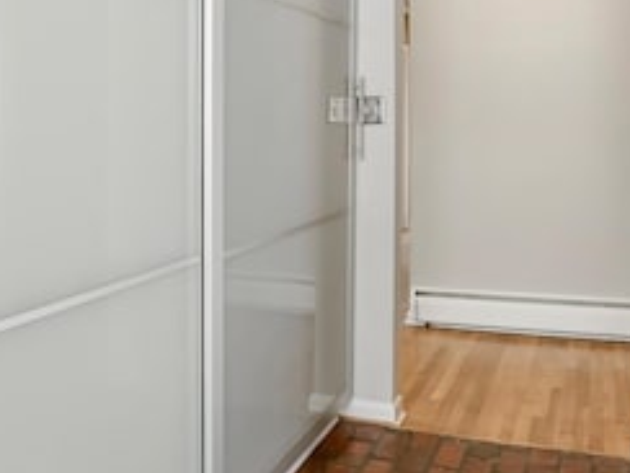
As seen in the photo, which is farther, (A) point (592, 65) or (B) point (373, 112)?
(A) point (592, 65)

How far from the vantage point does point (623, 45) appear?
178 inches

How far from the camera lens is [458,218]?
16.5ft

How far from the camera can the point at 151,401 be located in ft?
6.88

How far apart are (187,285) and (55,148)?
707 mm

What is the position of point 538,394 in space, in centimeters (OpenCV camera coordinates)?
(107, 73, 387)

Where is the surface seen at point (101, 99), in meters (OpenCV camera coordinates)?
(-0.49, -0.32, 1.76)

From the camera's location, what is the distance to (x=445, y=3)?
4839 mm

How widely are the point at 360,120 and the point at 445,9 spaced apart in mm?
1876

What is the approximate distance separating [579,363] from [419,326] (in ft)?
3.51

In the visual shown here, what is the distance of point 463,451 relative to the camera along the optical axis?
3.23 meters

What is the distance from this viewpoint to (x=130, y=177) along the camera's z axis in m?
1.91

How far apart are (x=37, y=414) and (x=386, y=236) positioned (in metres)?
2.01

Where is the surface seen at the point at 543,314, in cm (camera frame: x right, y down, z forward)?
(141, 45, 489)

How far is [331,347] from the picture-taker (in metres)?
3.36

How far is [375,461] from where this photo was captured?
124 inches

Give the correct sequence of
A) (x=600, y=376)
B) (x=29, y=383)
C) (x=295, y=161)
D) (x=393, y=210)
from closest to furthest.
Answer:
(x=29, y=383) → (x=295, y=161) → (x=393, y=210) → (x=600, y=376)

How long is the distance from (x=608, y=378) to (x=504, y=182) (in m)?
1.37

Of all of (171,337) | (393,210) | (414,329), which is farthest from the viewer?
(414,329)

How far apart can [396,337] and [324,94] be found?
1.15 meters

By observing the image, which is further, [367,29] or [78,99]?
[367,29]

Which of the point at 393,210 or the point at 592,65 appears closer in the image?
the point at 393,210

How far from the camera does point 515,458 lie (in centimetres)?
317
